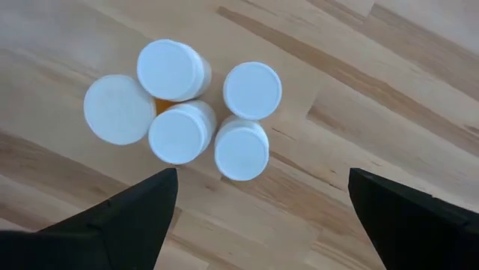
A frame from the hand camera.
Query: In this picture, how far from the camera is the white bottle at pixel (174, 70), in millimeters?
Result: 147 mm.
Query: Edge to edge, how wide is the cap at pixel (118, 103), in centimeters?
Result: That'd be about 4.5 cm.
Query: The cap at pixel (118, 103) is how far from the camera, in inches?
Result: Around 6.1 in.
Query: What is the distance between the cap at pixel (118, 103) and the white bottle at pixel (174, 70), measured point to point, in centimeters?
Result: Close to 4.3 cm.
